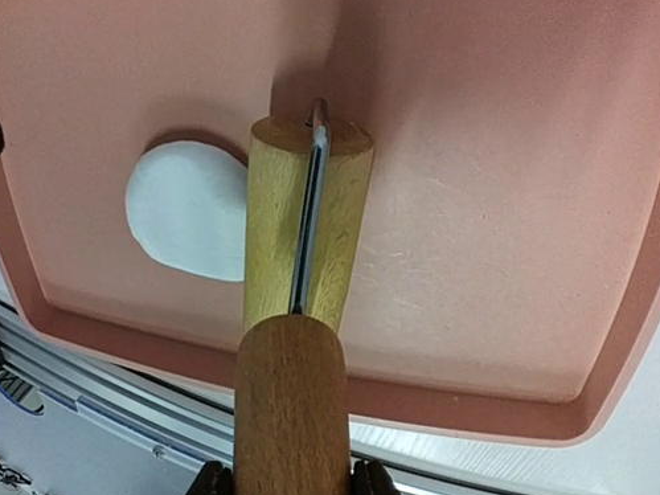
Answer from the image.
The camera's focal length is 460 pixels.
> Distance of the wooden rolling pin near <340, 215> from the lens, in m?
0.146
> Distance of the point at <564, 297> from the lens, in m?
0.173
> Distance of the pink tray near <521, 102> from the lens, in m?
0.141
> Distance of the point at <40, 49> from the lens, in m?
0.172
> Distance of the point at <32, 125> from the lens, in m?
0.195
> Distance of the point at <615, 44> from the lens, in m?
0.120
